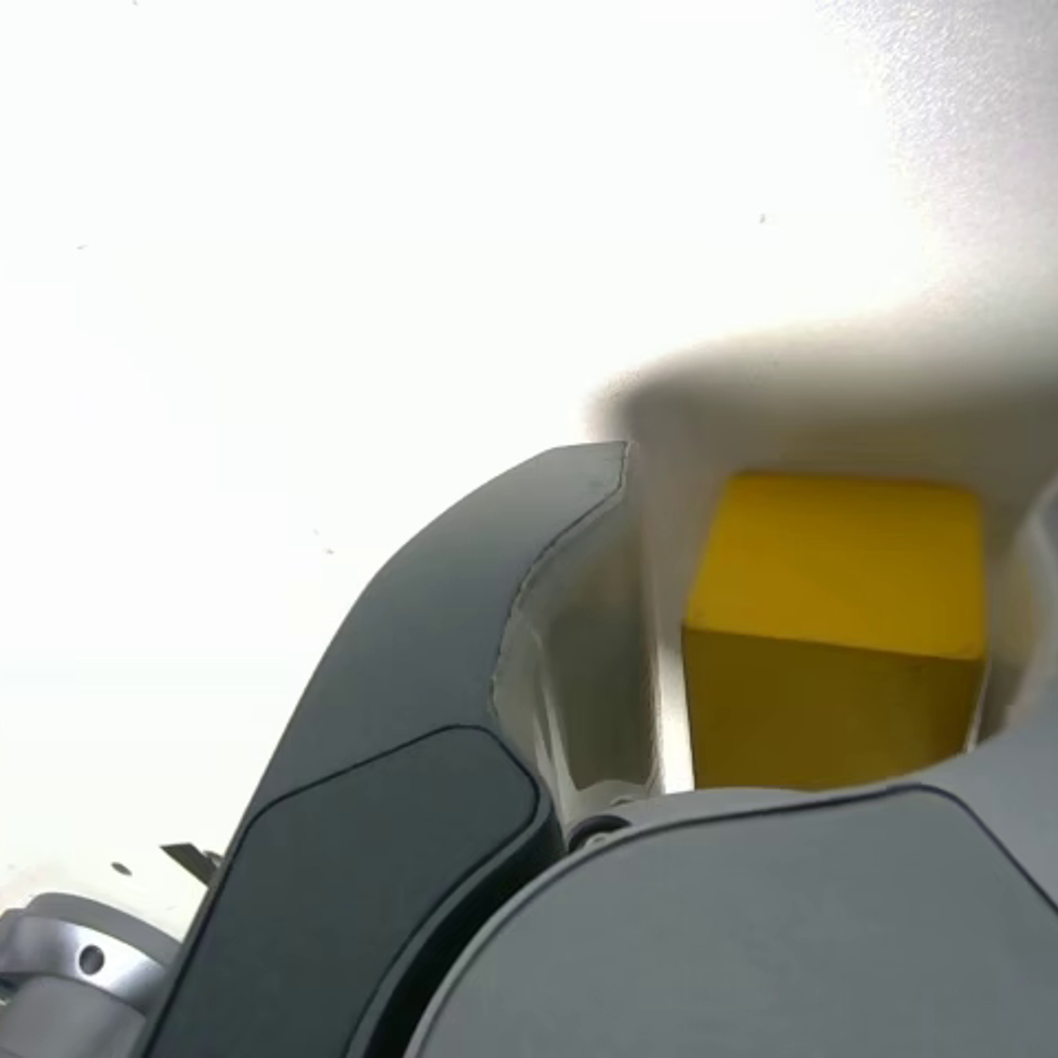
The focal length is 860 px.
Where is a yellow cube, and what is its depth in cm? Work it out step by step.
Location: (838, 622)
Endpoints: (684, 631), (984, 631)
Span in the image = 984 - 684 = 300 px
True span ≈ 3.9 cm
Depth = focal length * true span / span in the image = 860 * 3.9 / 300 = 11.2 cm
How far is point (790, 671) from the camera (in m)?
0.116
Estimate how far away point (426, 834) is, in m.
0.067
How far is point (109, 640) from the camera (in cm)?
23.8
